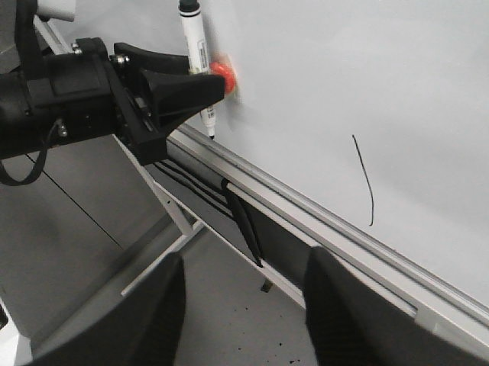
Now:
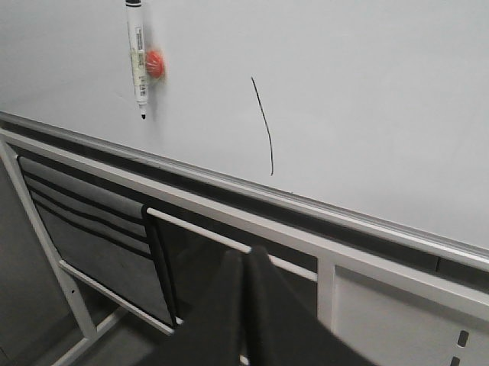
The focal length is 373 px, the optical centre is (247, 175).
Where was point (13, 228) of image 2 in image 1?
[109, 151]
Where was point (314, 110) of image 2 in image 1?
[443, 196]
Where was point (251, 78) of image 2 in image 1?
[352, 136]
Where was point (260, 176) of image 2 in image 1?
[354, 220]
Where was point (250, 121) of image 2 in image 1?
[346, 171]
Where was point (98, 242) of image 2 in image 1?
[184, 188]
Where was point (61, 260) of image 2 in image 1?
[155, 180]
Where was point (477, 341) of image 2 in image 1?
out of view
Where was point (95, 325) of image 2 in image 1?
[190, 225]
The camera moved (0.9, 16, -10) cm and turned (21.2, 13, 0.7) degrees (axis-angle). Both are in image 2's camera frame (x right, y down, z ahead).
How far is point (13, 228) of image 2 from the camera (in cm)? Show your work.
In image 1: (109, 151)
Lens distortion: small
With the camera's turn undone = (109, 151) rotated by (-21.2, -13, -0.7) degrees = (-9, 302)
Shift in y = 302 − 228 = 74 px
Pixels from centre = 302 − 175 = 127 px
Depth = (focal length × move down − pixels from centre × move ahead) ÷ shift = (373 × 16 − 127 × (-10)) ÷ 74 = (5968 − (-1270)) ÷ 74 = 7238 ÷ 74 = 97.8 cm
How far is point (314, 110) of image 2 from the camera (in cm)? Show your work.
In image 1: (443, 196)
Lens distortion: small
With the camera's turn undone = (443, 196) rotated by (-21.2, -13, -0.7) degrees = (358, 334)
Shift in y = 334 − 110 = 224 px
Pixels from centre = 334 − 175 = 159 px
Depth = (focal length × move down − pixels from centre × move ahead) ÷ shift = (373 × 16 − 159 × (-10)) ÷ 224 = (5968 − (-1590)) ÷ 224 = 7558 ÷ 224 = 33.7 cm
